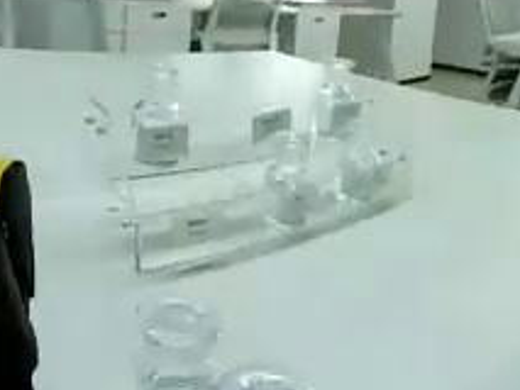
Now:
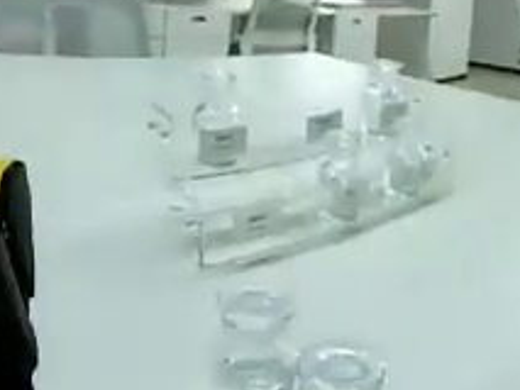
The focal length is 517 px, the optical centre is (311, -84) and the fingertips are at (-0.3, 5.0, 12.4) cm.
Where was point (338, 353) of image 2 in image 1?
[264, 378]
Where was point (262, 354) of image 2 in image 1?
[188, 371]
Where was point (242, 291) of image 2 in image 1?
[166, 304]
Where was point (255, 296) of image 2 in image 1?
[179, 310]
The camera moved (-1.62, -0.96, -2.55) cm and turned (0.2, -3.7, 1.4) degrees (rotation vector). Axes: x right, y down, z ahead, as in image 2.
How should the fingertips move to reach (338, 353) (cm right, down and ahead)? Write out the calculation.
In image 1: (264, 378)
Lens distortion: too large to triangulate
Estimated depth ≈ 16.3 cm
Right of the camera ≈ 1.2 cm
Down from the camera ≈ 18.8 cm
From the fingertips = (right, down, depth) - fingertips = (1.2, 18.8, 16.3) - (-0.3, 5.0, 12.4) = (1.5, 13.8, 3.9) cm
Between the fingers? no
